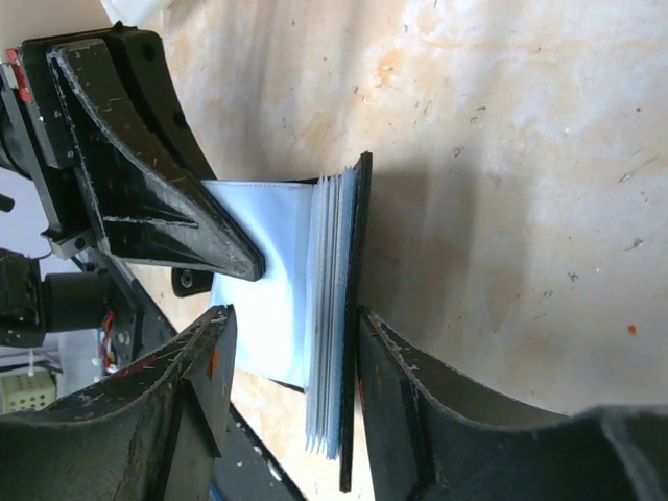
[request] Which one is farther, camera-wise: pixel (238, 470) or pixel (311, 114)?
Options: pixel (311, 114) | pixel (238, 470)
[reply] pixel (238, 470)
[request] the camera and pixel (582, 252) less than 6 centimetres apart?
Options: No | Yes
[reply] No
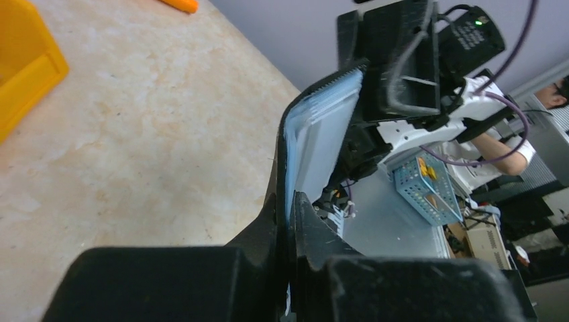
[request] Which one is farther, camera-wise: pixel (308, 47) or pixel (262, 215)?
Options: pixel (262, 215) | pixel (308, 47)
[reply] pixel (308, 47)
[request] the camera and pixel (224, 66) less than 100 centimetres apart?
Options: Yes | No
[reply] Yes
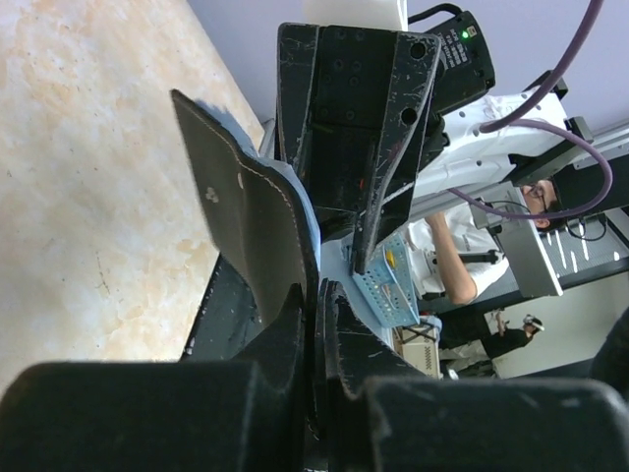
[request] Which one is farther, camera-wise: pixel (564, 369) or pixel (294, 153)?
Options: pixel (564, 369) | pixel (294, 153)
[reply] pixel (564, 369)
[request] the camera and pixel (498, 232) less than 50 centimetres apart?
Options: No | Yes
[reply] No
